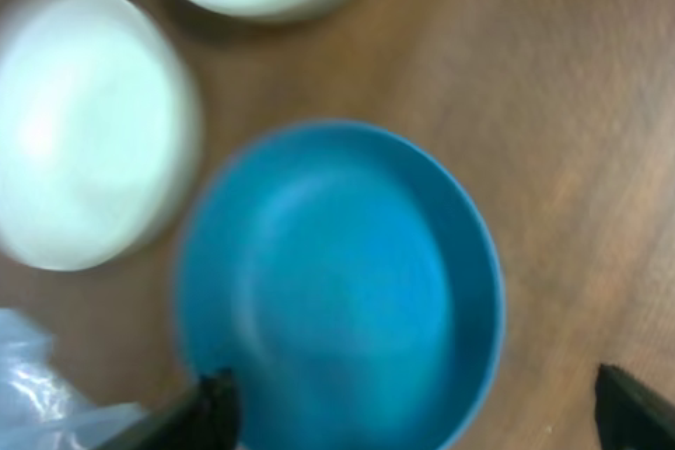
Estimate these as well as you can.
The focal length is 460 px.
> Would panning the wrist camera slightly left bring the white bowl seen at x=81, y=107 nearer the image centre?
Yes.
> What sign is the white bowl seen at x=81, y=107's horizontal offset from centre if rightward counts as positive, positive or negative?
Negative.
